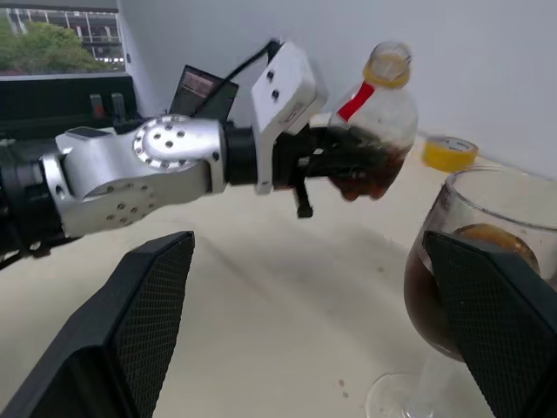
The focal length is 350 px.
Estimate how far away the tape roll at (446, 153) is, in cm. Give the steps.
Real size ≈ 8.5 cm
Edge pixels: (424, 148), (473, 160)
Size in the image = sqrt((473 - 424)^2 + (160 - 148)^2) = 50 px
Distance from the camera = focal length * real size / size in the image = 350 * 8.5 / 50 = 59.5 cm
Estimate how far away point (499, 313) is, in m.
0.070
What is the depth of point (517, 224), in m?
0.138
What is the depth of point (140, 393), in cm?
6.5
